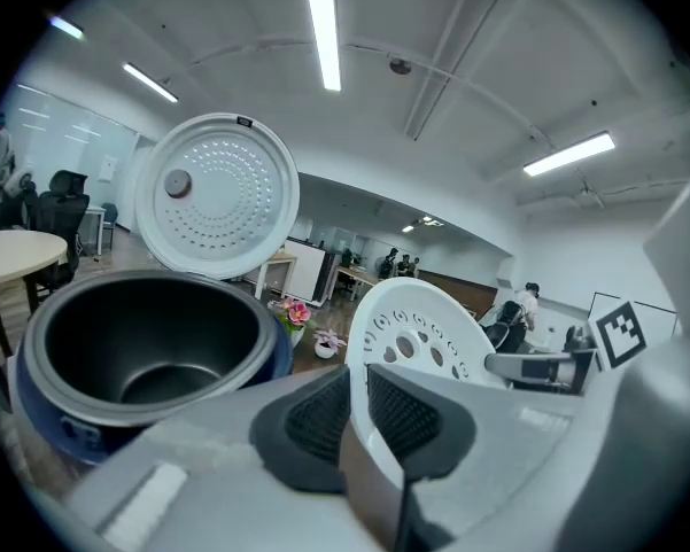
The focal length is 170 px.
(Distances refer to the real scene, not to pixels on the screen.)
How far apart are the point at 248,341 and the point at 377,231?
5272 mm

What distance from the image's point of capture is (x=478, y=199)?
2490 millimetres

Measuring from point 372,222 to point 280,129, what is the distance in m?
3.443

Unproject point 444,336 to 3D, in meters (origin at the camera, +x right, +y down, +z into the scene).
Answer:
(0.117, 0.072, 0.180)

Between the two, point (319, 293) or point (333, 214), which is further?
point (333, 214)

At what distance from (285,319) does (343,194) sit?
208.24 inches

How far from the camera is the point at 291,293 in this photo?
2.886m

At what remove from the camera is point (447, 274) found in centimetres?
499.6

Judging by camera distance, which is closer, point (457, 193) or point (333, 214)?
point (457, 193)

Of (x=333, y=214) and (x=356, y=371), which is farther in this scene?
(x=333, y=214)

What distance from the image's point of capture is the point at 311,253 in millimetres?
2774

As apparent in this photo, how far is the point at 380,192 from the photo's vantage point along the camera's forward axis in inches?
103.47

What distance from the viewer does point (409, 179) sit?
2.566m

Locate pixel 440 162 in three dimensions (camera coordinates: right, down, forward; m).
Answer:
(1.641, -2.010, 2.469)

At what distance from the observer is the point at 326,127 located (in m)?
2.502

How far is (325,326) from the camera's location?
91.35 inches

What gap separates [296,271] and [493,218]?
12.068 ft

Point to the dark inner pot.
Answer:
[142, 346]
